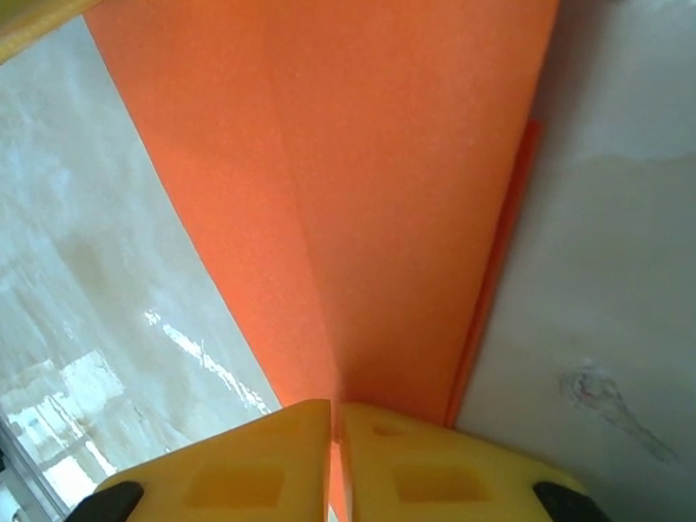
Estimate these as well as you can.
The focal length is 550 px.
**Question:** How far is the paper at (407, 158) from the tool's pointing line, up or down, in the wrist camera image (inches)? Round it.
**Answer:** up by 2

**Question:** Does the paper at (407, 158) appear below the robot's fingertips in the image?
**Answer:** no

